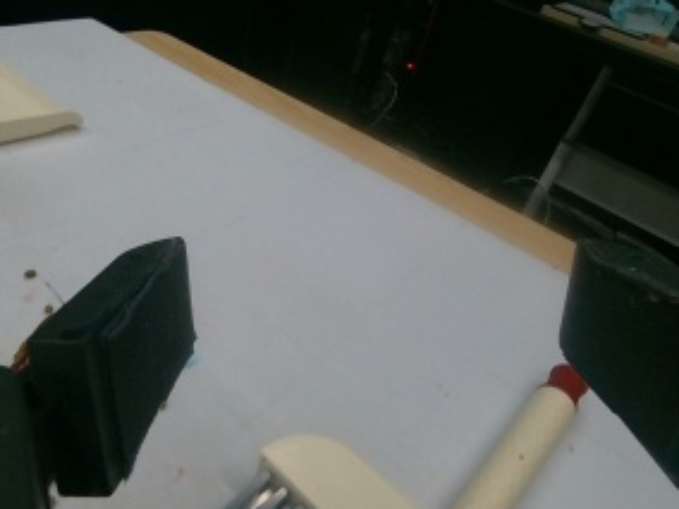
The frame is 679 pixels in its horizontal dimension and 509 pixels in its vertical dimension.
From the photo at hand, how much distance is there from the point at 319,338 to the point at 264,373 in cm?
4.3

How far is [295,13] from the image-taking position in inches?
60.57

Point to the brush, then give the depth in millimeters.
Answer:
[517, 457], 260 millimeters

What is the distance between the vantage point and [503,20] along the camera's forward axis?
105.9cm

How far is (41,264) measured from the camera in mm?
295

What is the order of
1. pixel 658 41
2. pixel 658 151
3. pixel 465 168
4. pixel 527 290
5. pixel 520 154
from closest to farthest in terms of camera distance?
pixel 527 290 < pixel 658 41 < pixel 658 151 < pixel 520 154 < pixel 465 168

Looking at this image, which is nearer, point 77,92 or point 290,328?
point 290,328

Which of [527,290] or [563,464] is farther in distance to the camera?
[527,290]

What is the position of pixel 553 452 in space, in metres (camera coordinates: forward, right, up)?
(0.275, 0.113, -0.105)

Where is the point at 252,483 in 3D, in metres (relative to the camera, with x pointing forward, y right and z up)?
(0.210, -0.035, -0.093)

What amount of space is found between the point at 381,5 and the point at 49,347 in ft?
6.056

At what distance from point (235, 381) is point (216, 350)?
22 mm

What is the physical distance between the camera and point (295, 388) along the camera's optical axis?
0.269m

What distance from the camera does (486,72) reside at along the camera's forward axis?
177.1 cm

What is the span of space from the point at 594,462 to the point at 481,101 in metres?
1.702

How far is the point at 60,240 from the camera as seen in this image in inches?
12.39

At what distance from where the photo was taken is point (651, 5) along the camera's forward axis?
1.096 meters

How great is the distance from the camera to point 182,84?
53.2 cm
